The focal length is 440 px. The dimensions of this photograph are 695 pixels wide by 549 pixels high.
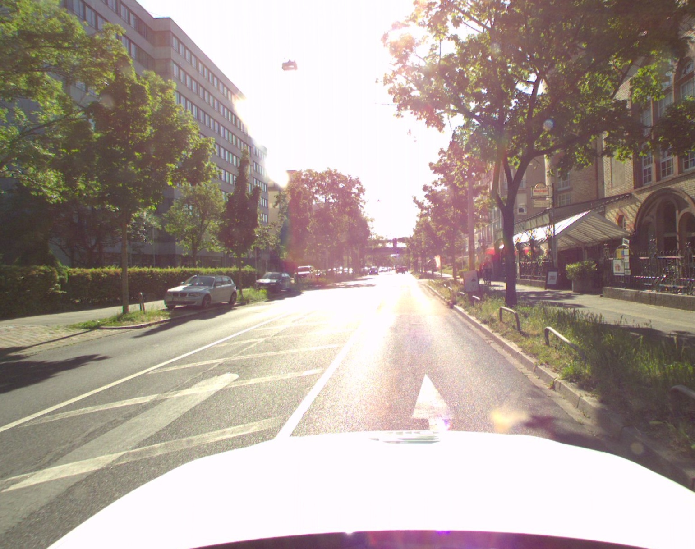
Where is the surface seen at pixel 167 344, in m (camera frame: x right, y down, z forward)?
(-3.87, 1.51, 10.22)

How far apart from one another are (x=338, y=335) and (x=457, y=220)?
14.4 metres

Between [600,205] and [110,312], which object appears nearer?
[110,312]

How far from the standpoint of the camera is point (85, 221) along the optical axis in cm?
3849

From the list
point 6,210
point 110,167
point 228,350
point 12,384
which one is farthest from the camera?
point 6,210

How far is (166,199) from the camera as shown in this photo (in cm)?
1567

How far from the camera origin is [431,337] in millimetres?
9581

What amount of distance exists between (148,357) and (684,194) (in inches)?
723

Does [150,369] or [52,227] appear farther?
[52,227]

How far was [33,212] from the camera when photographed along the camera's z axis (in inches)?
1448

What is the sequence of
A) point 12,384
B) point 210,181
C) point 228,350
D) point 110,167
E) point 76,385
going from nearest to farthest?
point 76,385, point 12,384, point 228,350, point 110,167, point 210,181

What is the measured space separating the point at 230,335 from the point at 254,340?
4.47ft

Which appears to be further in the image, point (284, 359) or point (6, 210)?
point (6, 210)

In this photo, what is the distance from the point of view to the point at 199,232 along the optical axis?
44476 millimetres

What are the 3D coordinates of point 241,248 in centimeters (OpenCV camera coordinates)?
(-559, -140, 2472)

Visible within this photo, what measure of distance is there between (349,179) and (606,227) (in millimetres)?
36778

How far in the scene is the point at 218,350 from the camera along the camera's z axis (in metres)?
8.74

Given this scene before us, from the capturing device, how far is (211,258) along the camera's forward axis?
241 ft

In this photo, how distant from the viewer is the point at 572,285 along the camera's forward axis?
19092 millimetres

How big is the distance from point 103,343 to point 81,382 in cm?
502

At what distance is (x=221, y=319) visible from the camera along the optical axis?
50.3 ft

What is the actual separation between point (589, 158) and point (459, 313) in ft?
20.6

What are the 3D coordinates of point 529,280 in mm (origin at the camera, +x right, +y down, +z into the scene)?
(10022, 315, 22893)
